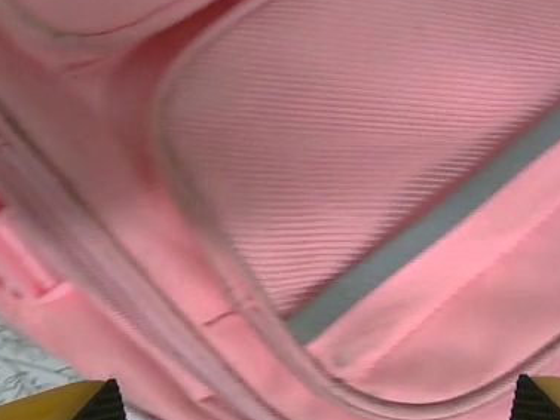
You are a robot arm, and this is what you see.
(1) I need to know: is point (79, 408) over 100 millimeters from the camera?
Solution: no
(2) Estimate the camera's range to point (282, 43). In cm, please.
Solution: 18.3 centimeters
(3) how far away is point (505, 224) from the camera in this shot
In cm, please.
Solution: 18.4 centimeters
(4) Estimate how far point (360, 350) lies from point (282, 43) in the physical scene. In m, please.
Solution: 0.098 meters
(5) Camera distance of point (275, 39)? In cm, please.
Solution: 18.3 centimeters
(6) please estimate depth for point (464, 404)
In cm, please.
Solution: 18.0 centimeters
